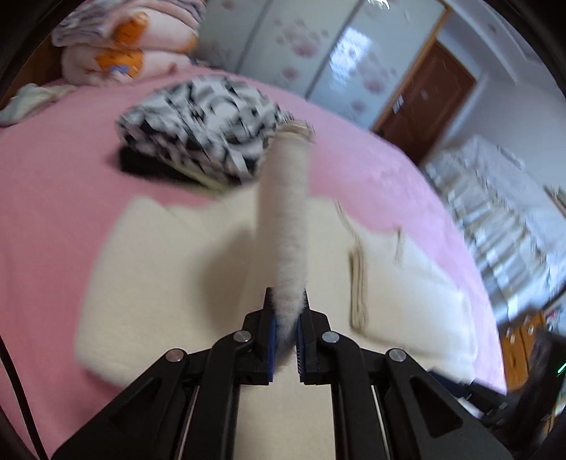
Question: does pixel (243, 114) sit closer to the lens than the brown door does
Answer: Yes.

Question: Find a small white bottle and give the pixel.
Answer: No small white bottle visible.

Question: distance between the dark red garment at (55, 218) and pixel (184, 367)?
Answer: Not in frame.

